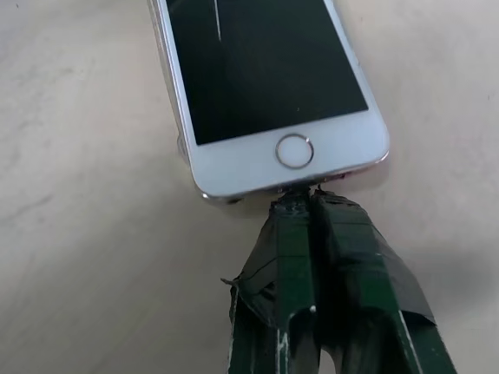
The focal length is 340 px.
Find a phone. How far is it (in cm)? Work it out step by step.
Pixel: (274, 107)
Endpoints: (169, 90), (350, 47)
Size in the image = √((350 - 169)² + (90 - 47)²) = 186 px
Real size ≈ 5.8 cm
Distance from the camera = focal length · real size / size in the image = 340 · 5.8 / 186 = 10.6 cm
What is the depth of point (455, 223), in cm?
10.5
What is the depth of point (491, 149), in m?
0.115
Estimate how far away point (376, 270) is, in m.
0.061
